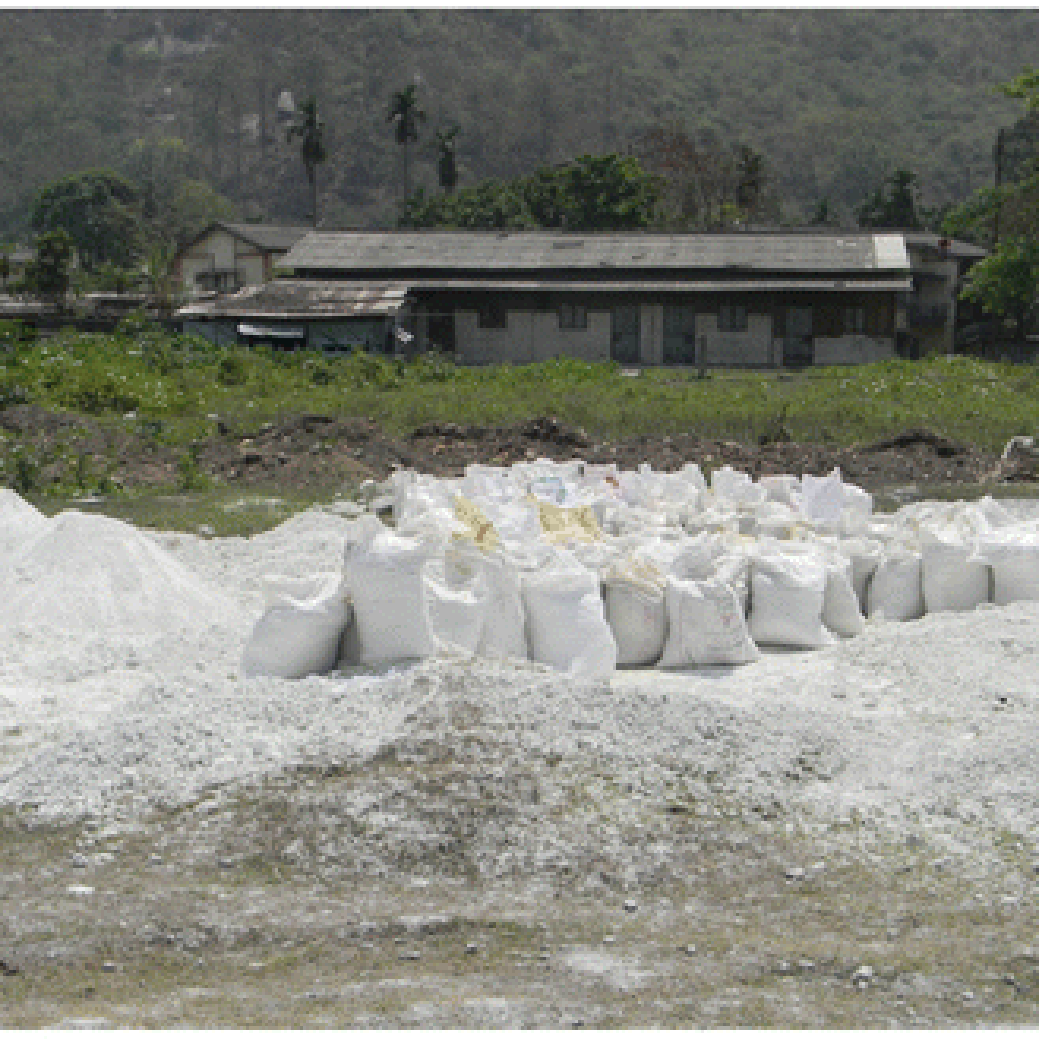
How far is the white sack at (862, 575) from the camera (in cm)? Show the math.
Endpoints: (845, 540), (867, 615)
Physical size ≈ 37.4 cm
Size in pixels = √((867 - 845)² + (615 - 540)²) = 78 px
Focal length ≈ 1770 px
Depth = focal length · physical size / size in pixels = 1770 · 37.4 / 78 = 848.7 cm
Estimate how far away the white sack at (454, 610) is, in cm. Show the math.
Endpoints: (429, 568), (477, 650)
Physical size ≈ 36.3 cm
Size in pixels = √((477 - 429)² + (650 - 568)²) = 95 px
Depth = focal length · physical size / size in pixels = 1770 · 36.3 / 95 = 676.3 cm
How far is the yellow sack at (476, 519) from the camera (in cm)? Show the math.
Endpoints: (453, 499), (500, 547)
Physical size ≈ 28.4 cm
Size in pixels = √((500 - 453)² + (547 - 499)²) = 67 px
Depth = focal length · physical size / size in pixels = 1770 · 28.4 / 67 = 750.3 cm
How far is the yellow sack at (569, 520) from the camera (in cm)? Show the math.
Endpoints: (538, 521), (602, 529)
Physical size ≈ 32.5 cm
Size in pixels = √((602 - 538)² + (529 - 521)²) = 64 px
Depth = focal length · physical size / size in pixels = 1770 · 32.5 / 64 = 898.8 cm
